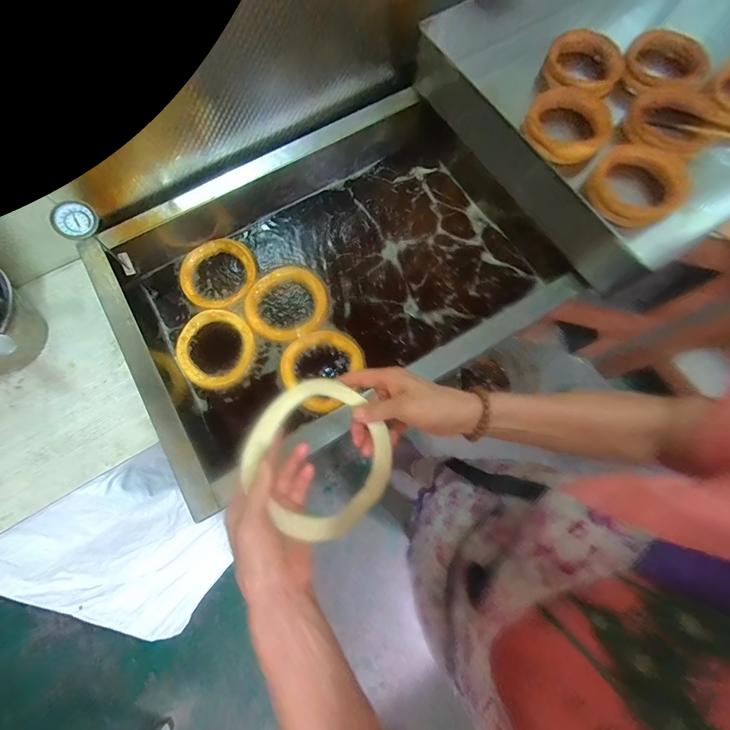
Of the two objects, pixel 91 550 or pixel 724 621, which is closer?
pixel 724 621

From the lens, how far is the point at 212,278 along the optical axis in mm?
711

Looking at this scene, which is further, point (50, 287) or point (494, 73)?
point (494, 73)

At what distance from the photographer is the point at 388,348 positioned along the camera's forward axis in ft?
2.19

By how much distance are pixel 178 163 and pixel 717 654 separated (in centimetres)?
92.4

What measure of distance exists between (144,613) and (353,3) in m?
1.39

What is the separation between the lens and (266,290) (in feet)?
2.26

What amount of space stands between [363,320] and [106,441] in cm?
51.7

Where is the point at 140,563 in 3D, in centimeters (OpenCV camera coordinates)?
(-48.6, 43.0, 70.6)

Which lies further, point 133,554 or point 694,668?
point 133,554

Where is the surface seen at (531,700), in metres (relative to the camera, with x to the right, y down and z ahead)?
(0.103, 0.207, 0.201)

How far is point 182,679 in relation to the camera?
3.636 feet

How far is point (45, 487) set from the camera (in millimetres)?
555

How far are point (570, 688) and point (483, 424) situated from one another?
0.18 meters

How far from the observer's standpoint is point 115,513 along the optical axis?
60.6 cm

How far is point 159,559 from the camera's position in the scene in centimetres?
75.0

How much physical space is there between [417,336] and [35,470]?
0.72m

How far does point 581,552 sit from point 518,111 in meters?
1.00

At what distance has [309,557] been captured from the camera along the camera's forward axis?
0.987ft

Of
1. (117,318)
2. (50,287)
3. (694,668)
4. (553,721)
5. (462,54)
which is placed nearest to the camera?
(694,668)

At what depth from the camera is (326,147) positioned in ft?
2.40

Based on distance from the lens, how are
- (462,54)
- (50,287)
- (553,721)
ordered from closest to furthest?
1. (553,721)
2. (50,287)
3. (462,54)

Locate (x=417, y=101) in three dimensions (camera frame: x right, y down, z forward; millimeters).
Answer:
(107, -539, 668)
